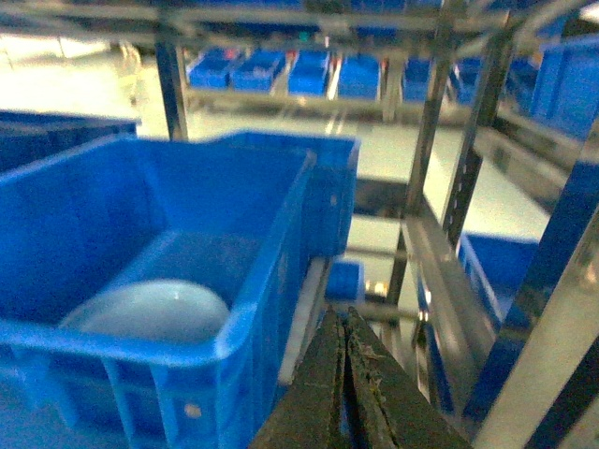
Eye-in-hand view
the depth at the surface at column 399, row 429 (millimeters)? The estimated depth of the surface at column 399, row 429 from the camera is 62 mm.
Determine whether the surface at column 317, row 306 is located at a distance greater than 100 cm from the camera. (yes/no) no
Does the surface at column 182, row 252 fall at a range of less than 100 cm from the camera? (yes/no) yes
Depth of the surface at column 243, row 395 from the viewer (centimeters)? The distance between the lens and the surface at column 243, row 395 is 24.6 cm.
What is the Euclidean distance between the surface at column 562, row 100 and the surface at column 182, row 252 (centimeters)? As the crow flies, the surface at column 562, row 100 to the surface at column 182, row 252 is 82.9 cm.
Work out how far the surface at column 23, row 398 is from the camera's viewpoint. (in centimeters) The estimated depth of the surface at column 23, row 398 from the camera is 21.5 cm.
